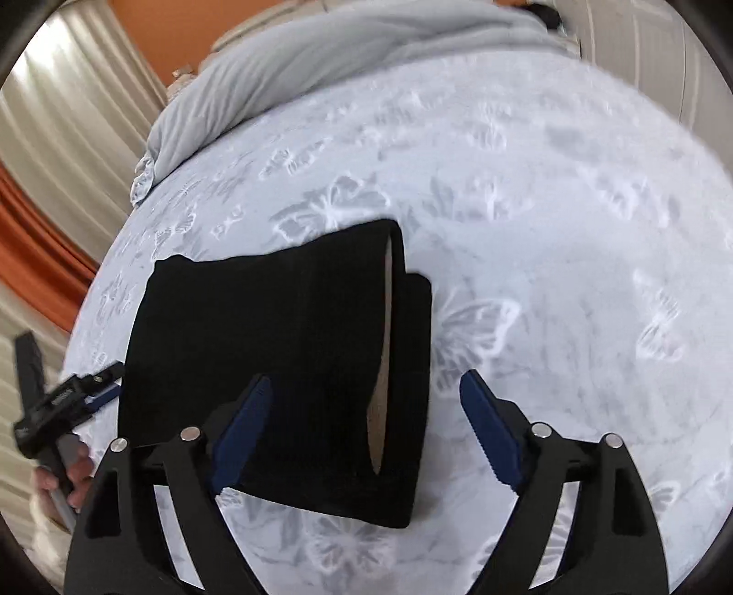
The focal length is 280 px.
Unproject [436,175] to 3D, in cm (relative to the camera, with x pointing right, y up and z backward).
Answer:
(7.9, 13.6, -28.4)

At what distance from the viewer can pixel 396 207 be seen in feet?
0.910

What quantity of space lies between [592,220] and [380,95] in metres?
0.492

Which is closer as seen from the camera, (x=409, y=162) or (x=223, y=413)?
(x=223, y=413)

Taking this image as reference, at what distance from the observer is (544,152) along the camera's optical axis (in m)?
0.253

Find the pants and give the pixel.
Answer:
(275,366)

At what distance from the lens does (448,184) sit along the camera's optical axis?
0.889 ft

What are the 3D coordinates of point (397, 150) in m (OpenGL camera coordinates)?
(0.044, 0.197, -0.337)

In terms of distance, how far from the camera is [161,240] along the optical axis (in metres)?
0.512

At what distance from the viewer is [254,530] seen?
0.153 metres

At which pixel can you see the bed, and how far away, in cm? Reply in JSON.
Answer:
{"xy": [550, 206], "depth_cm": 21.5}

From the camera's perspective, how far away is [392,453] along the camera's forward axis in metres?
0.153

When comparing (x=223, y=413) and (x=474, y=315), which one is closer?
(x=223, y=413)

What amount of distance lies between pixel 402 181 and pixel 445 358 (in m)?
0.206

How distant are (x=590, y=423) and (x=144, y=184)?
4.307 ft

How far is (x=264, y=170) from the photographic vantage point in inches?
17.77

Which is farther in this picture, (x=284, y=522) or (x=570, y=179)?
(x=570, y=179)

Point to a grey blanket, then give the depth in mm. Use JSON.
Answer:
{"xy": [321, 60], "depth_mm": 633}

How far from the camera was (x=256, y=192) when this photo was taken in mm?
410
